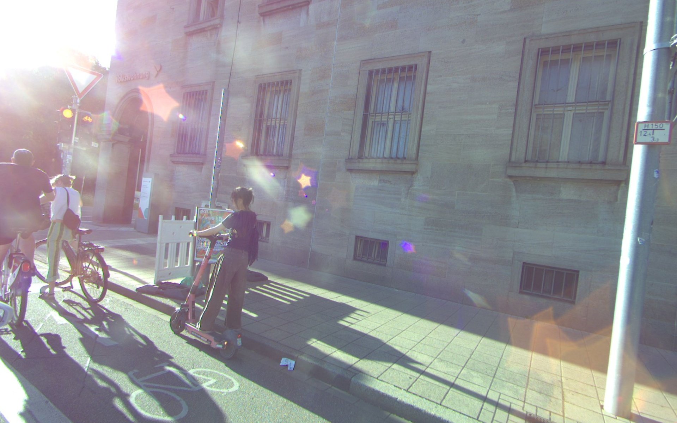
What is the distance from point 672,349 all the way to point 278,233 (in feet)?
25.0

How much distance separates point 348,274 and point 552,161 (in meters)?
4.44

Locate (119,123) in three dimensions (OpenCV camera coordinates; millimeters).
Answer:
(-8700, -3689, 13703)

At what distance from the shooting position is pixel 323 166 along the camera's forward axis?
8306 mm

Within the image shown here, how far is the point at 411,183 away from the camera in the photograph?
23.5 feet

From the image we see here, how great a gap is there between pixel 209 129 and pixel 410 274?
7424 mm

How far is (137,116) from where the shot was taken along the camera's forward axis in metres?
14.0

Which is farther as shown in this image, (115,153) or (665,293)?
(115,153)

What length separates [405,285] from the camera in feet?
23.2

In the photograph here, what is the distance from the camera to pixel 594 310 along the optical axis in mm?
5501

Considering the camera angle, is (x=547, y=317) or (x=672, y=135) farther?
(x=547, y=317)

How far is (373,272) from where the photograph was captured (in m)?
7.48

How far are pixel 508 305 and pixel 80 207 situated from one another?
22.7ft

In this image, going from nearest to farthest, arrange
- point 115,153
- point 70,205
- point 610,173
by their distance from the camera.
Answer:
point 70,205 → point 610,173 → point 115,153

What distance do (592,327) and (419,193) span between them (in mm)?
3578

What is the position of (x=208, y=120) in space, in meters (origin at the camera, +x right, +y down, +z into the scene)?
(-3.99, -2.97, 10.61)

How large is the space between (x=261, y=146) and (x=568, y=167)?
23.6 ft

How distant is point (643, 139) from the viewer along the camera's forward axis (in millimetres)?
3089

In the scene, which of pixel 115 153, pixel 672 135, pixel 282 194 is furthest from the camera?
pixel 115 153

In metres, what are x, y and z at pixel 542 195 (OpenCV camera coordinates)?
(3.44, -0.42, 5.93)

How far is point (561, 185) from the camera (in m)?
5.82

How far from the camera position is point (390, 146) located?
7.79 m

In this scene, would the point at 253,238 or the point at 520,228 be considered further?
the point at 520,228
